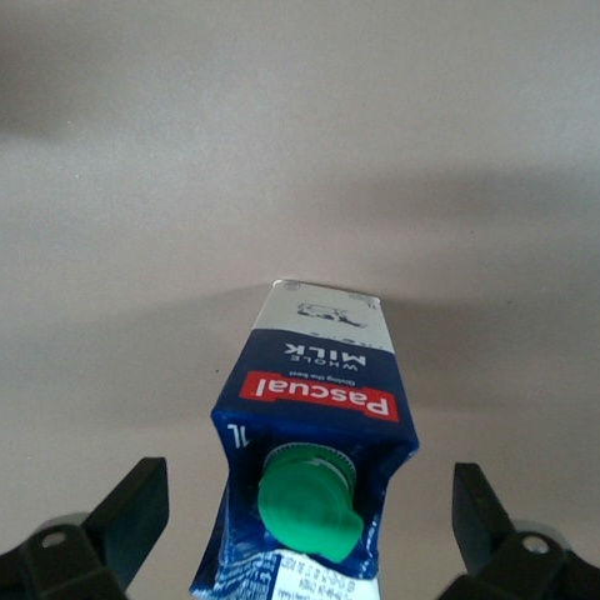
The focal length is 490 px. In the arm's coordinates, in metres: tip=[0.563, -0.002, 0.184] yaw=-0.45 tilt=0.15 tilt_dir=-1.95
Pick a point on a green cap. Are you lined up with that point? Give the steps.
Green cap: at (308, 480)
Where the gripper would land: (311, 488)
Offset right in the image ≈ 0.001 m
Offset up in the image ≈ 0.013 m
Image right, in the arm's axes = (cos(yaw), sin(yaw)) = (cos(-0.45), sin(-0.45)) = (0.900, -0.435)
Image up, in the arm's axes = (-sin(yaw), cos(yaw)) = (0.435, 0.900)
Move = offset right × image right + offset up × image up = 0.001 × (0.900, -0.435) + 0.013 × (0.435, 0.900) = (0.007, 0.011) m
Goal = tip + move = (0.563, -0.002) + (0.007, 0.011) = (0.570, 0.009) m
Distance to move = √(0.007² + 0.011²) = 0.013 m
Lined up (within 0.02 m)? 0.013 < 0.02, so yes
